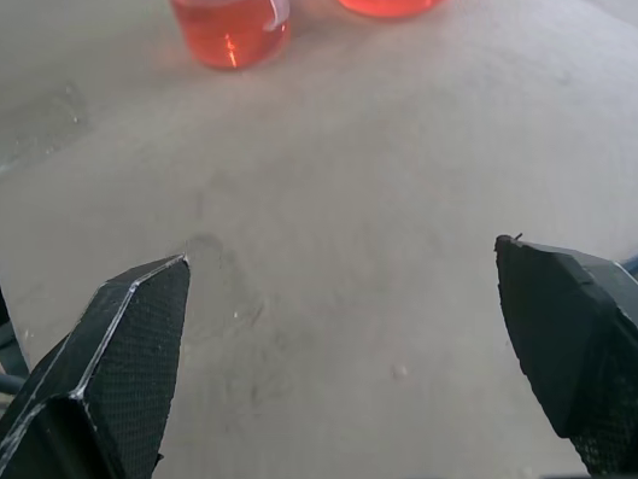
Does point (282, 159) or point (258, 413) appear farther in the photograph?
point (282, 159)

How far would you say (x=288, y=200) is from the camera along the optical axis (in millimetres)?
220

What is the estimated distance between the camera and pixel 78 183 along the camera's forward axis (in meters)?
0.234

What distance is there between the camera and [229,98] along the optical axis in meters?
0.260

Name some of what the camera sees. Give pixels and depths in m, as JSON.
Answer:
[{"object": "cups", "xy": [230, 5], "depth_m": 0.242}]

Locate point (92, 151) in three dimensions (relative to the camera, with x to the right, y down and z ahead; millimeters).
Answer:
(-121, -47, 246)

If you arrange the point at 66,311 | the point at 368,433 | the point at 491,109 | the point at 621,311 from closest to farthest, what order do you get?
the point at 621,311 → the point at 368,433 → the point at 66,311 → the point at 491,109

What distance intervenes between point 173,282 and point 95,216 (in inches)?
6.03

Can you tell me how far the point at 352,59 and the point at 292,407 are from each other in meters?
0.194

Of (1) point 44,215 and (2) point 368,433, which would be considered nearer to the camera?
(2) point 368,433

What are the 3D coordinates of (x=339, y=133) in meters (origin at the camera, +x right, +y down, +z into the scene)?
(0.010, -0.054, 0.241)

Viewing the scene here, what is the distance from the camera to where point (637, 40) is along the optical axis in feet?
0.876

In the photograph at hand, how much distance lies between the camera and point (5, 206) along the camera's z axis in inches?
9.06

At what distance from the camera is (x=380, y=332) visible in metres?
0.184

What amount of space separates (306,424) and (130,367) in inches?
4.33

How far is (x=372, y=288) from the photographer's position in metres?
0.194

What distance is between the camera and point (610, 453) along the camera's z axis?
6.8 cm

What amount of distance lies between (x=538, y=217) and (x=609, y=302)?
14.8 cm
